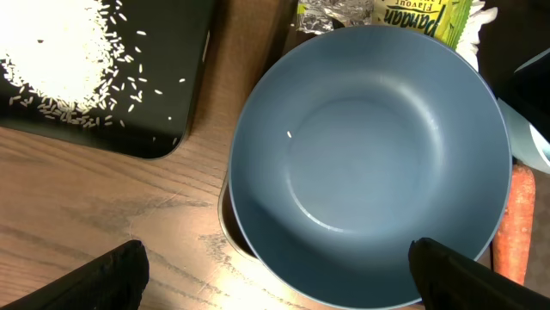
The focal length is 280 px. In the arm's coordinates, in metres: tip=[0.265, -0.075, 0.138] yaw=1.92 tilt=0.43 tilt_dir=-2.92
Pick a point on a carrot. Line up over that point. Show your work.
Carrot: at (512, 238)
Where the gripper would land: (266, 191)
Error right in the image ≈ 0.206 m
Error up in the image ≈ -0.038 m
Image right, in the arm's axes = (cos(yaw), sin(yaw)) = (cos(1.92), sin(1.92)) = (-0.342, 0.940)
Image up, in the arm's axes = (-sin(yaw), cos(yaw)) = (-0.940, -0.342)
Move = error right × image right + error up × image up = 0.206 × (-0.342, 0.940) + (-0.038) × (-0.940, -0.342) = (-0.035, 0.207) m
New position = tip + move = (0.265, -0.075) + (-0.035, 0.207) = (0.230, 0.132) m
Length of the move = √((-0.035)² + 0.207²) = 0.210 m
Lined up to begin with (within 0.02 m)? 0.210 ≥ 0.02, so no
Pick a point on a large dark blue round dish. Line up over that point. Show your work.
Large dark blue round dish: at (371, 163)
Where the gripper would land: (266, 191)
Error right in the image ≈ 0.091 m
Error up in the image ≈ 0.023 m
Image right, in the arm's axes = (cos(yaw), sin(yaw)) = (cos(1.92), sin(1.92)) = (-0.342, 0.940)
Image up, in the arm's axes = (-sin(yaw), cos(yaw)) = (-0.940, -0.342)
Move = error right × image right + error up × image up = 0.091 × (-0.342, 0.940) + 0.023 × (-0.940, -0.342) = (-0.053, 0.078) m
New position = tip + move = (0.265, -0.075) + (-0.053, 0.078) = (0.212, 0.003) m
Length of the move = √((-0.053)² + 0.078²) = 0.094 m
Lined up to begin with (within 0.02 m)? 0.094 ≥ 0.02, so no
